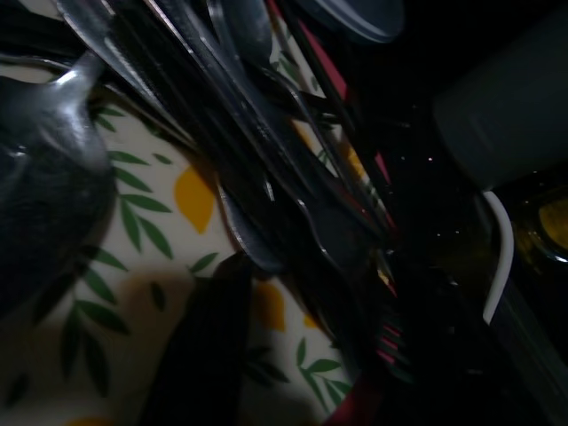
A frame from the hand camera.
Q: If you stretched a string from the spot at 140,111 straight to the spot at 156,120, how long would it be?
A: 0.5 centimeters
Q: If you stretched a string from the spot at 516,114 straight to the spot at 54,67, how long would it be?
A) 31.9 centimeters B) 63.2 centimeters
A: A) 31.9 centimeters
Q: If you stretched a string from the spot at 249,214 straight to the spot at 153,314, how long would it be?
A) 16.9 centimeters B) 8.3 centimeters C) 4.0 centimeters
A: C) 4.0 centimeters
Q: Am I right that the spot at 153,314 is closer to the camera than the spot at 156,120, or not?
A) Yes B) No
A: A) Yes
Q: Quick one: depth of the spot at 516,114?
A) 17.5 centimeters B) 29.2 centimeters
A: B) 29.2 centimeters
